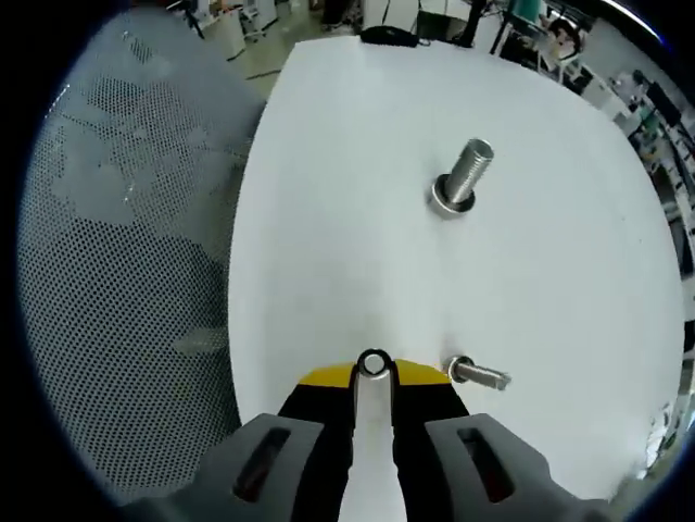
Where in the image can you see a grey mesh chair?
[119, 273]

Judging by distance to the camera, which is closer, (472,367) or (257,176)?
(472,367)

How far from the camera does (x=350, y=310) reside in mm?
149

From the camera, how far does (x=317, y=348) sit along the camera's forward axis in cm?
14.1

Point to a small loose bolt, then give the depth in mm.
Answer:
[475,374], 112 mm

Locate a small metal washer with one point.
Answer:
(374,362)

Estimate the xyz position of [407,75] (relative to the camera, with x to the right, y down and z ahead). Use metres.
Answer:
(0.060, -0.262, 0.244)

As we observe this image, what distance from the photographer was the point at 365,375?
0.390 feet

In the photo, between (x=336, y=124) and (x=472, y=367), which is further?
(x=336, y=124)

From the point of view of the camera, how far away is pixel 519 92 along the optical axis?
260 mm

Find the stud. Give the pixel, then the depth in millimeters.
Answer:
(462, 177), 133 millimeters

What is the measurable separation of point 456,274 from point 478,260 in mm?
23

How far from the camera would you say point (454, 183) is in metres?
0.142

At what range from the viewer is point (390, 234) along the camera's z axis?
166 millimetres

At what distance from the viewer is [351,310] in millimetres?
149

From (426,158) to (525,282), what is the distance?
0.139 meters

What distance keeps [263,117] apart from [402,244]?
0.220 m

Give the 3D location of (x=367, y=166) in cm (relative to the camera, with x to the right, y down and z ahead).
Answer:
(0.2, -8.0, 18.5)

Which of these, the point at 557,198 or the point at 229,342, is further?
the point at 557,198

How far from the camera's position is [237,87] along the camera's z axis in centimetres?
18.7

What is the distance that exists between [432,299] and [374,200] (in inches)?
3.40
